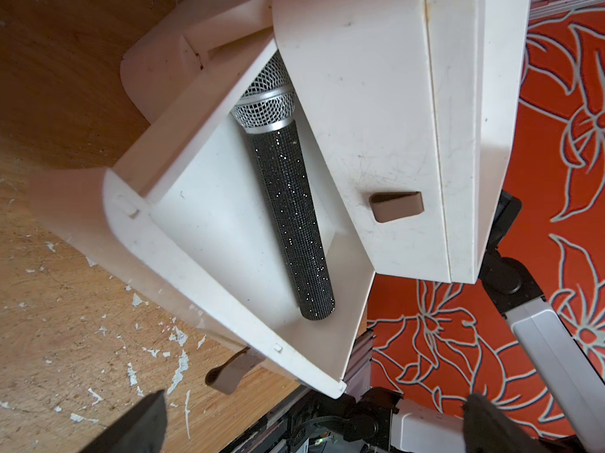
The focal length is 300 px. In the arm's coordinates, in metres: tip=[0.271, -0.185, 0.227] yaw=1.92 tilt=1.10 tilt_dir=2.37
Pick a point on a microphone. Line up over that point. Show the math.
Microphone: pixel (263, 112)
Spot straight below the gripper: (39, 310)
Offset right in the image ≈ 0.080 m
Offset up in the image ≈ 0.123 m
Image right, in the arm's axes = (cos(yaw), sin(yaw)) = (cos(1.92), sin(1.92)) = (-0.342, 0.940)
Image up, in the arm's axes = (-sin(yaw), cos(yaw)) = (-0.940, -0.342)
Move = offset right × image right + offset up × image up = 0.080 × (-0.342, 0.940) + 0.123 × (-0.940, -0.342) = (-0.143, 0.033) m
New position = tip + move = (0.271, -0.185) + (-0.143, 0.033) = (0.128, -0.152) m
Distance to move = √((-0.143)² + 0.033²) = 0.147 m
Lined up before moving (within 0.02 m)? 0.147 ≥ 0.02, so no
